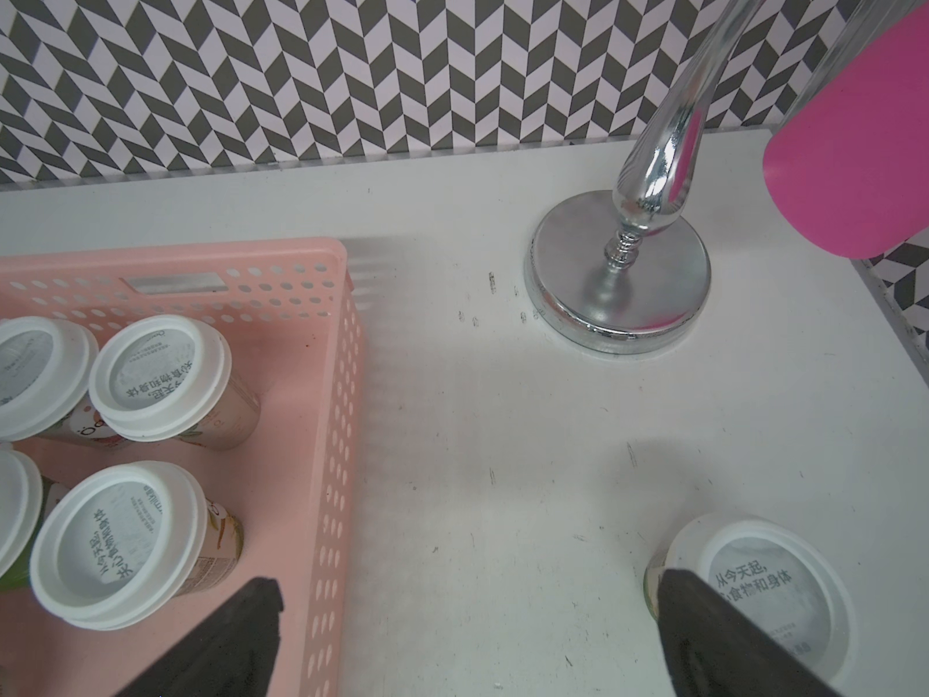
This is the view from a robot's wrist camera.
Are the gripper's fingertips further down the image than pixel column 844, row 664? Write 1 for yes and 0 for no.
0
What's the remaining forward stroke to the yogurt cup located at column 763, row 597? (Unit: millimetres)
approx. 51 mm
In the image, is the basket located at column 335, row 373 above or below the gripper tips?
above
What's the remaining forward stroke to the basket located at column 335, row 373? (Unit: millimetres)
approx. 133 mm
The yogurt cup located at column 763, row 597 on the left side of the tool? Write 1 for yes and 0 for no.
0
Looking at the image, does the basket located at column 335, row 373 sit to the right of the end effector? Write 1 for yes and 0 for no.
0
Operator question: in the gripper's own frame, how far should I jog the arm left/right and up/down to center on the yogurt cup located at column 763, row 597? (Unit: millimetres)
right 143 mm, down 78 mm
